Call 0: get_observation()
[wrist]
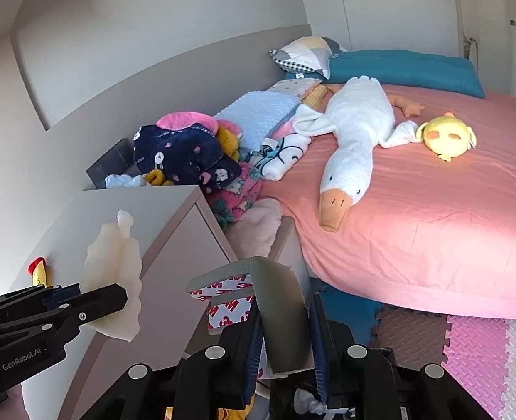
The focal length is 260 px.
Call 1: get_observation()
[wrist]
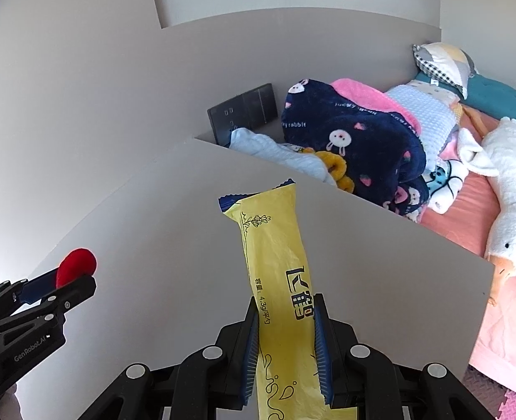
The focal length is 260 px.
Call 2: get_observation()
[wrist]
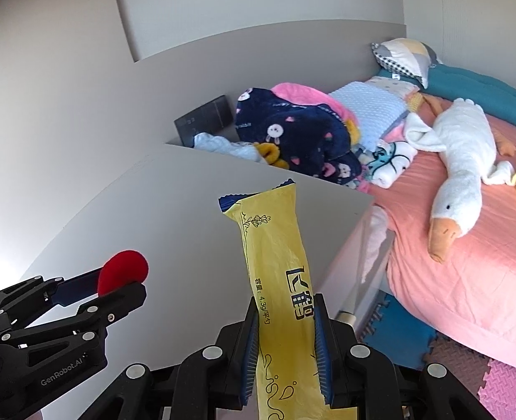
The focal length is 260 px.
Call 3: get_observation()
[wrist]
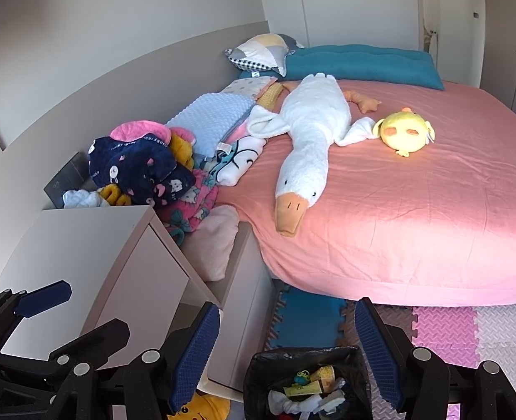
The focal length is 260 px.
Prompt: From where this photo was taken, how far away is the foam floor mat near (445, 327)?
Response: Roughly 69.0 cm.

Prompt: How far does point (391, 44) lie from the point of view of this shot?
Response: Roughly 195.2 cm.

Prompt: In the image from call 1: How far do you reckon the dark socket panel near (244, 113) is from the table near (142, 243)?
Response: Roughly 34.4 cm.

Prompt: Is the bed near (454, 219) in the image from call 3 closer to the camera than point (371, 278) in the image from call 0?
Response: Yes.

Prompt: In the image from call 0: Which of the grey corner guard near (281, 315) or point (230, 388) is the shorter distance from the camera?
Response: Point (230, 388).

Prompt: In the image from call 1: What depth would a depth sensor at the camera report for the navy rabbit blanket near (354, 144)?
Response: Roughly 40.0 cm.

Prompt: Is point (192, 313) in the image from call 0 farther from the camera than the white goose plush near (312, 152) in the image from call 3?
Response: No.

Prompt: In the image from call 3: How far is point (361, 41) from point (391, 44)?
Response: Roughly 31.5 cm.

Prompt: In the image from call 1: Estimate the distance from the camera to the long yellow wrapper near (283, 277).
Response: Roughly 11.0 cm.

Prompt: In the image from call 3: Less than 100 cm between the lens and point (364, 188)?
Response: Yes.

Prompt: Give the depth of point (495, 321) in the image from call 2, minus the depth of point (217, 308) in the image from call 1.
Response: 26.1 cm.

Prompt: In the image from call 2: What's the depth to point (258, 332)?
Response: Roughly 10.1 cm.

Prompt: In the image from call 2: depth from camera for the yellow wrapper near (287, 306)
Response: Roughly 10.4 cm.

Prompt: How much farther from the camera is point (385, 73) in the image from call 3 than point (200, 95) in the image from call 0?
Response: 29.7 cm.

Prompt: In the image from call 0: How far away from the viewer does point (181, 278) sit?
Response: Roughly 36.0 cm.

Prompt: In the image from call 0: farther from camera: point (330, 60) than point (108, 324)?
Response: Yes.

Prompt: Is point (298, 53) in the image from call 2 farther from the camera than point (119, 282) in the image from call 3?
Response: Yes.

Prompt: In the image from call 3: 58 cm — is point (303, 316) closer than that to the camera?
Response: No.

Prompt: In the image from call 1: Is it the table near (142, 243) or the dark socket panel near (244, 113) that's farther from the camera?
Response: The dark socket panel.

